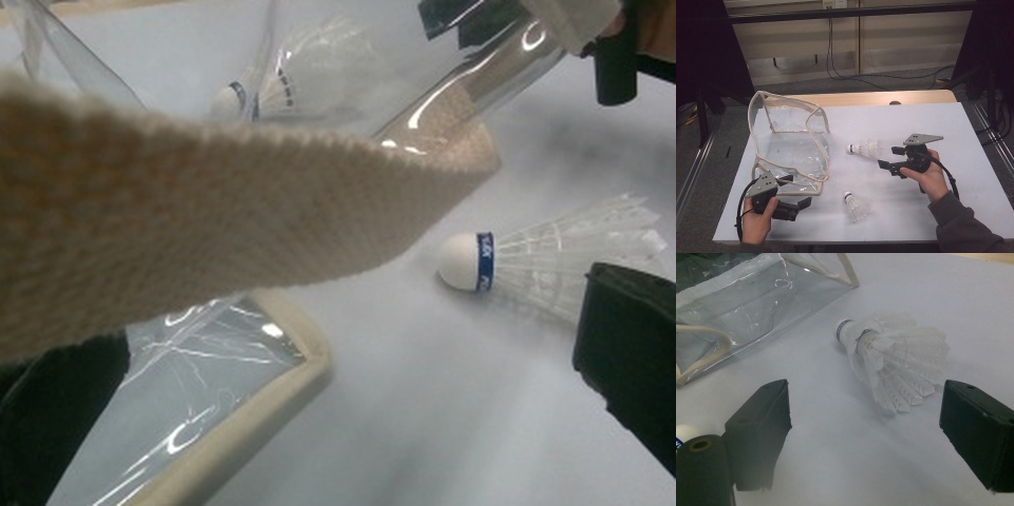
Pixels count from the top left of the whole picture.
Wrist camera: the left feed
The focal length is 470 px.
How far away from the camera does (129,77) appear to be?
1.101 ft

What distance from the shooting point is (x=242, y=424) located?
0.145m

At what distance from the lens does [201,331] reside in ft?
0.564

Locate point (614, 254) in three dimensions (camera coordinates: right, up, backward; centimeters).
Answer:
(10.3, -0.1, -18.3)

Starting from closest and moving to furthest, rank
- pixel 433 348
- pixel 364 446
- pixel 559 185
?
pixel 364 446
pixel 433 348
pixel 559 185

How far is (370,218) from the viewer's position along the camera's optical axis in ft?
0.211

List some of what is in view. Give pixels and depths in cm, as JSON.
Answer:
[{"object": "shuttlecock", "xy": [546, 261], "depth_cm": 19.7}, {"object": "bag", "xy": [201, 404], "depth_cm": 15.3}]

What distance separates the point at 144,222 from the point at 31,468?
0.144 ft

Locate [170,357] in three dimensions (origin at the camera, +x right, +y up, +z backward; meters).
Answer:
(-0.059, -0.037, -0.163)

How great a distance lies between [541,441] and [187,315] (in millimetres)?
137

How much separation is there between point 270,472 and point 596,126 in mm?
387

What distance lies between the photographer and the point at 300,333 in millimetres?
184

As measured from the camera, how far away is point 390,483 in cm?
15.2

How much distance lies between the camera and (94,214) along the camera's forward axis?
0.033 m

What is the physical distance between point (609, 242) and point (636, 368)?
0.123 meters

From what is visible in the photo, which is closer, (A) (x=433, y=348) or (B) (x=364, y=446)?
(B) (x=364, y=446)

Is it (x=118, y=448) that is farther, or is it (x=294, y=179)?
(x=118, y=448)

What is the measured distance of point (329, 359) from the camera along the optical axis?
178mm
